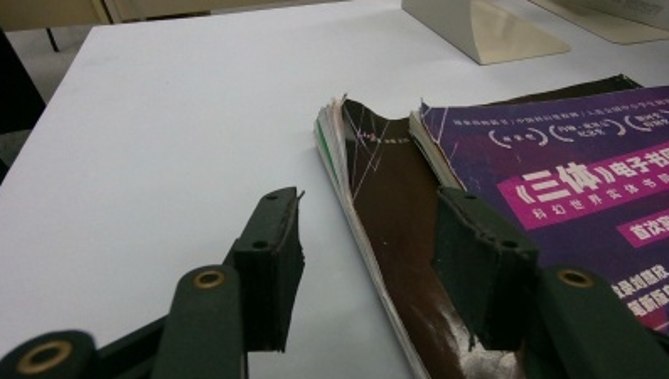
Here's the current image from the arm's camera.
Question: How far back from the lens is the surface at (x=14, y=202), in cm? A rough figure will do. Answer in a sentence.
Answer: From the lens, the surface at (x=14, y=202) is about 17 centimeters away.

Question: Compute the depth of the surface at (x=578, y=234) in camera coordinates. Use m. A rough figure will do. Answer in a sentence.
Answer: The surface at (x=578, y=234) lies at roughly 0.13 meters from the camera.

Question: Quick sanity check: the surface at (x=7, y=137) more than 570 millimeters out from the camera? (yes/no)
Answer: Yes

